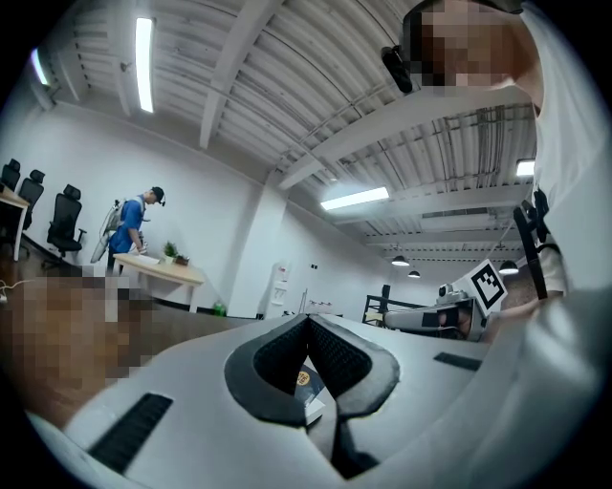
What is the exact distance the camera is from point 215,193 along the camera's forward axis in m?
2.232

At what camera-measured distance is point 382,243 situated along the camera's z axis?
177.54 inches

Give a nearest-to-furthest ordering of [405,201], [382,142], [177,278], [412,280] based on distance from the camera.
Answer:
1. [177,278]
2. [382,142]
3. [405,201]
4. [412,280]

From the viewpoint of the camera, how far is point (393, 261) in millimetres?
3829

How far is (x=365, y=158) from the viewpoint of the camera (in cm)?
199.4

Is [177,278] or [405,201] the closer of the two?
[177,278]

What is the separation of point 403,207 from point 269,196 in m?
2.700

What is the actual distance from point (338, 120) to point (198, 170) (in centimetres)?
237.6

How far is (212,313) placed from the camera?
2135mm

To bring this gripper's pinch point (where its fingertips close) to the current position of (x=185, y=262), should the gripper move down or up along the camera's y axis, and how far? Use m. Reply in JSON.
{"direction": "down", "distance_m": 0.242}

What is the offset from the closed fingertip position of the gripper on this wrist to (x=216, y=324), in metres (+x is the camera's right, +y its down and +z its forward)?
(-0.458, 0.353, 0.484)

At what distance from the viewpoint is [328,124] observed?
1.610 metres

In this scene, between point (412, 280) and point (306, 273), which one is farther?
point (412, 280)

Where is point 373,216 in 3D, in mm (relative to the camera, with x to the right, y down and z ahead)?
(1524, -617, 3098)

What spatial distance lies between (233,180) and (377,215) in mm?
3068

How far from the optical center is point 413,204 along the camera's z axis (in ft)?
7.882

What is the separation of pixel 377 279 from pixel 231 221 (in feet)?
19.529

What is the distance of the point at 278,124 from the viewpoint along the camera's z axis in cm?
175.3

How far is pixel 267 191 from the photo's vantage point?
265.8 cm

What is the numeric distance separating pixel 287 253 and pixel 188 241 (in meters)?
1.933

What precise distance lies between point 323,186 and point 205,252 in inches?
105.40

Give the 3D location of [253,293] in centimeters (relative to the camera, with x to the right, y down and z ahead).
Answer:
(-96.6, 92.6, 245.9)

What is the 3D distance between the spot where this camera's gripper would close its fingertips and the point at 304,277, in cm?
343.3

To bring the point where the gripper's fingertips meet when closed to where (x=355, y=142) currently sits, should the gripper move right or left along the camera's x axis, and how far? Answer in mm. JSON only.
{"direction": "right", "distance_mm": 565}

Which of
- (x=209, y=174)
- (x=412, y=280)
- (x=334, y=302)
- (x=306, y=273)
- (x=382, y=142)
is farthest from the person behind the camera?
(x=412, y=280)

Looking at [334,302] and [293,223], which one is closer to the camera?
[293,223]

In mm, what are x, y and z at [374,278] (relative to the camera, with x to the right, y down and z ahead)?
(2867, 1505, 5699)
